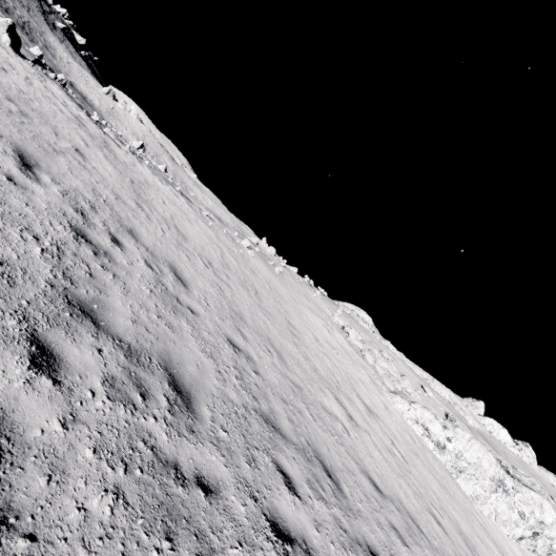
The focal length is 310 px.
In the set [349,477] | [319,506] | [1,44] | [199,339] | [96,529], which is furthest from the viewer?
[1,44]

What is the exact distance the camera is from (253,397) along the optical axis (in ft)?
21.2

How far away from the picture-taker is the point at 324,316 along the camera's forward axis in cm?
2154

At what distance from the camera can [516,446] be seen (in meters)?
37.8

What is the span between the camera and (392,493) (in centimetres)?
895

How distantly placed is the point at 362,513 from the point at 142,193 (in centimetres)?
1218

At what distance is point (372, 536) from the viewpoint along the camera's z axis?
6166 mm

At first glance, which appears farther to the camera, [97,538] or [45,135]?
[45,135]

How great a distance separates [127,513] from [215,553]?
107 cm

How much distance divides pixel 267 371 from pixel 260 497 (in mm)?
3928

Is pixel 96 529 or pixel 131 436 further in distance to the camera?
pixel 131 436

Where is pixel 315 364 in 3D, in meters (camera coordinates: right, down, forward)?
(1.49, 3.48, 12.50)

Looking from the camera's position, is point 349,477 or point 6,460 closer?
point 6,460

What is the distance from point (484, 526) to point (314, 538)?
14898mm

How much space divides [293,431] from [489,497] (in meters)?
15.5

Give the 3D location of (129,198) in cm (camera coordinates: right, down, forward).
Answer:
(-495, -265, 1000)

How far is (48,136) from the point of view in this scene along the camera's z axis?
27.5 ft

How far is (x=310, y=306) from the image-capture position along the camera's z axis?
68.1ft

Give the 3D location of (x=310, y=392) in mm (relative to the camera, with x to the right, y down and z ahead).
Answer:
(1020, 3617, 9853)

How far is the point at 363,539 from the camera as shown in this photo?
229 inches

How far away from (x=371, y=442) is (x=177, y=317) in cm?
846

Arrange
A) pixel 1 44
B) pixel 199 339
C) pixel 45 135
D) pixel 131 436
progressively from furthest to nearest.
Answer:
1. pixel 1 44
2. pixel 45 135
3. pixel 199 339
4. pixel 131 436

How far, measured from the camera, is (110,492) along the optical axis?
8.88ft
